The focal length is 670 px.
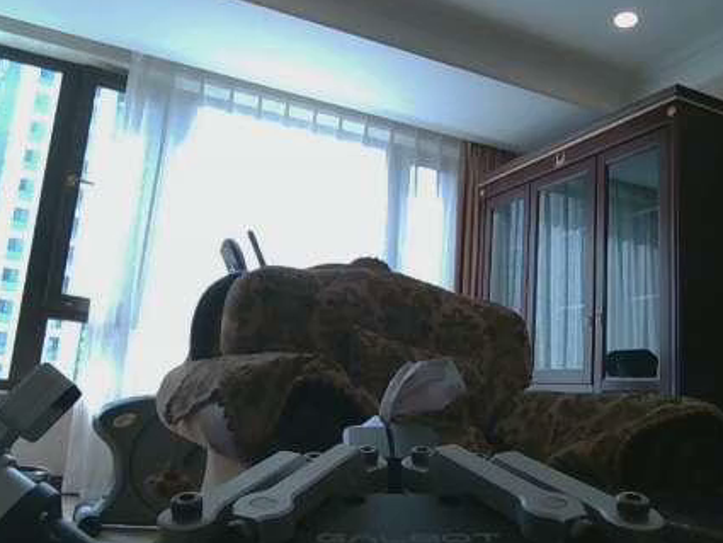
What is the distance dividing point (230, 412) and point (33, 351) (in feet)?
9.08

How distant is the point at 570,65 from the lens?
3576mm

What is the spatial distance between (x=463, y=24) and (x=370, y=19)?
0.52 metres

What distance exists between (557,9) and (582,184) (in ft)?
2.79

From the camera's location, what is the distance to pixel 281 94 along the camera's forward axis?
3882 mm

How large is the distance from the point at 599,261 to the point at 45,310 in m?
2.83

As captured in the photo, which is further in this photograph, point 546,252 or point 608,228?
point 546,252

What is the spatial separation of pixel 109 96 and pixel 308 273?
2.48 m

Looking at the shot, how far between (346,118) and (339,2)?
1.05 meters

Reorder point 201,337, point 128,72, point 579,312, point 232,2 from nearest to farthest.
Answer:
1. point 201,337
2. point 232,2
3. point 579,312
4. point 128,72

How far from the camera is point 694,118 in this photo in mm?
2904

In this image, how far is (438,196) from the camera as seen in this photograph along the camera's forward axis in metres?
4.24

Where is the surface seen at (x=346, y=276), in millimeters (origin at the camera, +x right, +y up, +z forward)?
(-44, -15, 1893)

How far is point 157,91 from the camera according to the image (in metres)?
3.59

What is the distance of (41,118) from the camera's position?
11.732 feet

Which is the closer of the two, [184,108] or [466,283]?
[184,108]

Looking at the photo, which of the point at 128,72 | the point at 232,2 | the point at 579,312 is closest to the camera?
the point at 232,2

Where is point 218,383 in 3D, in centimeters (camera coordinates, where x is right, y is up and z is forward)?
(-24.8, -19.5, 115.0)

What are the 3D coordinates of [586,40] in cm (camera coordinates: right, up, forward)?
(113.6, 117.2, 338.6)

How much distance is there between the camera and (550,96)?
351.7cm

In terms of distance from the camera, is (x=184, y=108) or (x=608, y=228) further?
(x=184, y=108)

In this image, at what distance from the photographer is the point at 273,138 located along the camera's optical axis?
384.7 cm

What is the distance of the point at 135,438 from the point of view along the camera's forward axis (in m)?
2.53
